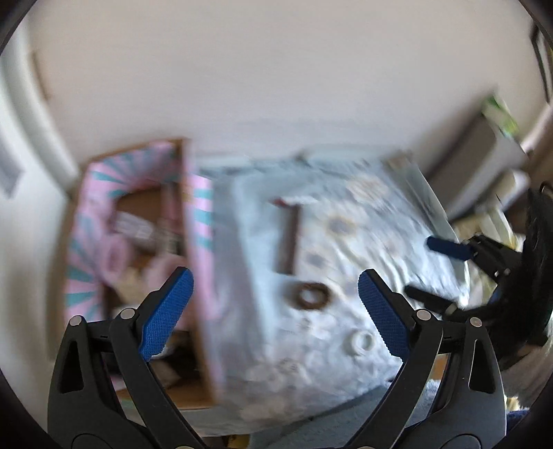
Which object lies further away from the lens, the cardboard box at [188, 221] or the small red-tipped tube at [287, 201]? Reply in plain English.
Seen from the camera, of the cardboard box at [188, 221] and the small red-tipped tube at [287, 201] the further one is the small red-tipped tube.
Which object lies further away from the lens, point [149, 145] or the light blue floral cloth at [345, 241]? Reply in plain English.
Seen from the camera, of point [149, 145] and the light blue floral cloth at [345, 241] the further one is the light blue floral cloth at [345, 241].
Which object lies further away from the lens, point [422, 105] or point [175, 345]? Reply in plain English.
Seen from the camera, of point [422, 105] and point [175, 345] the further one is point [422, 105].
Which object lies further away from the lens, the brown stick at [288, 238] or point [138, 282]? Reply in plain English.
Seen from the camera, of the brown stick at [288, 238] and point [138, 282] the further one is the brown stick at [288, 238].
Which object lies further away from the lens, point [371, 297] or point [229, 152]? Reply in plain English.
Seen from the camera, of point [371, 297] and point [229, 152] the further one is point [229, 152].
